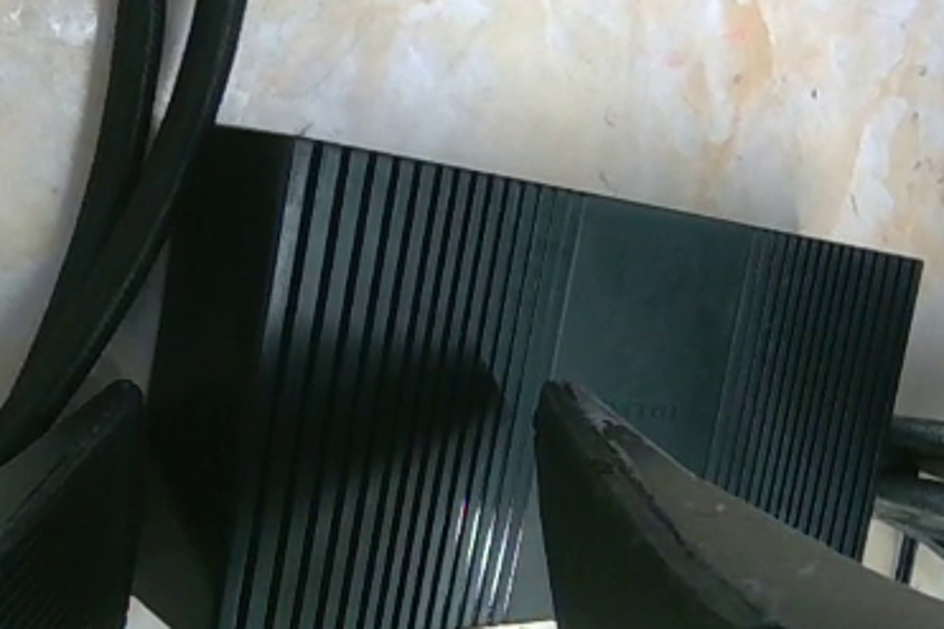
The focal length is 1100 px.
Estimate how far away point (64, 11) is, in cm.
14.1
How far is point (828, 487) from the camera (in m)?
0.199
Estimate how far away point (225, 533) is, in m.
0.134
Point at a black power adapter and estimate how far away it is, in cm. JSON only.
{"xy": [395, 289], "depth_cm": 14.1}
